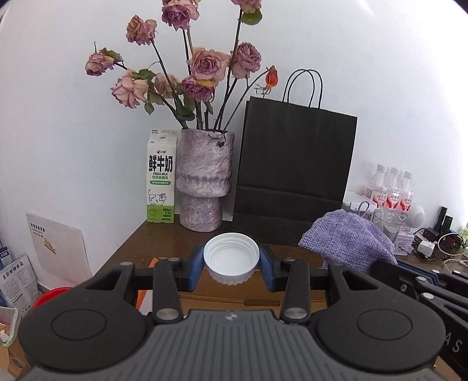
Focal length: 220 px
the milk carton at (163,140) long side ... 9.1 inches
the purple vase at (204,171) physical width ... 5.0 inches
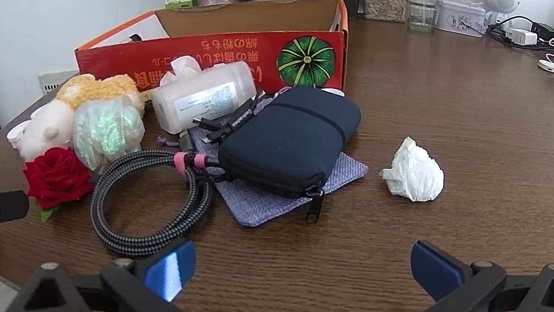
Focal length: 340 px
the white tissue at (413,177) physical width ... 1.5 inches
